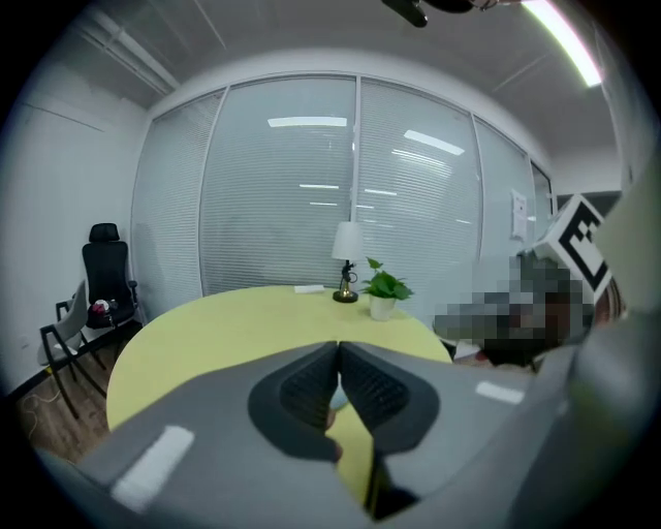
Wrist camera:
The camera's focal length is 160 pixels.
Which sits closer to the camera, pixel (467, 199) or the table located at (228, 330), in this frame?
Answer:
the table located at (228, 330)
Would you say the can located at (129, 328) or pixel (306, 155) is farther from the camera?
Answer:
can not visible
